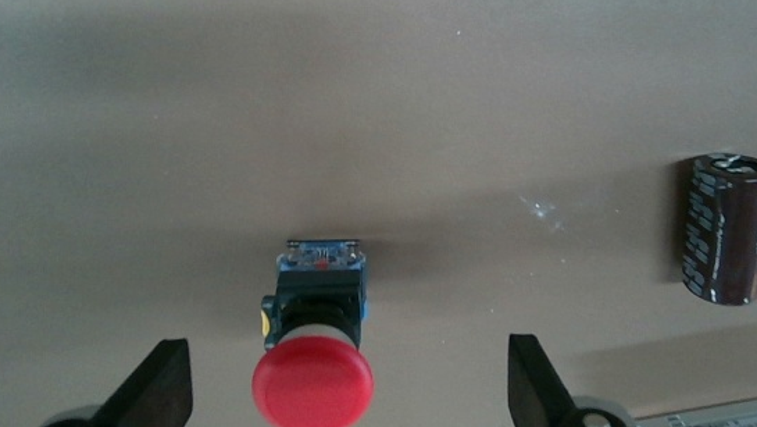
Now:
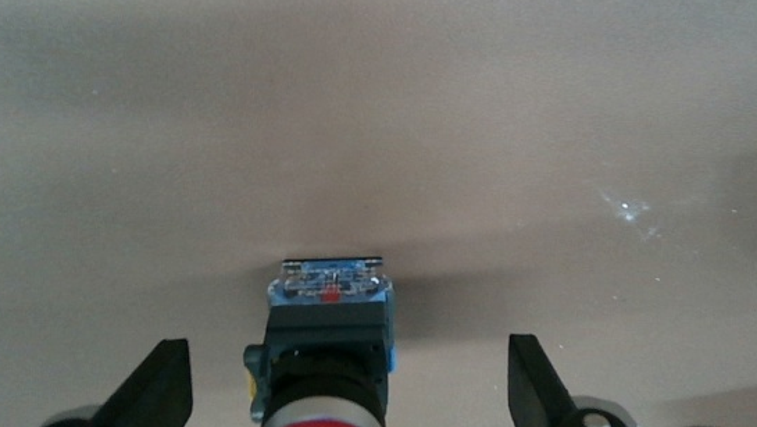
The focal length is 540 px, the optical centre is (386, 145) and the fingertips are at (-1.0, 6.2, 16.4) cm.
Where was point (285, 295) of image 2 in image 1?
[289, 264]
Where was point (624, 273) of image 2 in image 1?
[537, 255]
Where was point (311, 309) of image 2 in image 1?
[308, 273]
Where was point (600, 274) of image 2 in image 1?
[520, 256]
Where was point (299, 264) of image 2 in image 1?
[298, 244]
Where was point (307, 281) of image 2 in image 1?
[304, 255]
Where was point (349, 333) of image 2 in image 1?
[334, 289]
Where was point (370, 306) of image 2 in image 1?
[349, 272]
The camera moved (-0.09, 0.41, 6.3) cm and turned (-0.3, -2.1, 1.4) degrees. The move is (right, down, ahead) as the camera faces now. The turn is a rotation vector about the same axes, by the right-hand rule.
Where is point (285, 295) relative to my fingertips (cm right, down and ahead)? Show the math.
Same point in image 1: (289, 264)
Lens distortion: small
With the camera's turn undone = (289, 264) rotated by (0.3, 2.1, -1.4) degrees = (312, 262)
Parallax in y = 262 - 295 = -33 px
Pixels from centre = 262 - 145 = 117 px
Depth = (focal length * move down - pixels from centre * move ahead) / parallax = (540 * 0.41 - 117 * 6.3) / (-33) = (221.4 - 737.1) / (-33) = -515.7 / (-33) = 15.6 cm
Right of the camera = (x - centre x) * depth / focal length = (285 - 386) * 15.6 / 540 = -2.9 cm
Down from the camera = (y - centre y) * depth / focal length = (295 - 145) * 15.6 / 540 = 4.3 cm
From the fingertips = (right, down, depth) - fingertips = (-2.9, 4.3, 15.6) - (-1.0, 6.2, 16.4) = (-1.9, -1.9, -0.8) cm
Between the fingers? no
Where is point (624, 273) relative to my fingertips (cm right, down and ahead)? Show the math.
Same point in image 1: (537, 255)
Lens distortion: small
With the camera's turn undone = (537, 255) rotated by (0.3, 2.1, -1.4) degrees = (561, 249)
Parallax in x = 561 - 624 = -63 px
Pixels from centre = 561 - 386 = 175 px
Depth = (focal length * move right - pixels from centre * move ahead) / parallax = (540 * (-0.09) - 175 * 6.3) / (-63) = (-48.6 - 1102.5) / (-63) = -1151.1 / (-63) = 18.3 cm
Right of the camera = (x - centre x) * depth / focal length = (624 - 386) * 18.3 / 540 = 8.1 cm
Down from the camera = (y - centre y) * depth / focal length = (273 - 145) * 18.3 / 540 = 4.3 cm
From the fingertips = (right, down, depth) - fingertips = (8.1, 4.3, 18.3) - (-1.0, 6.2, 16.4) = (9.1, -1.9, 1.9) cm
Between the fingers? no
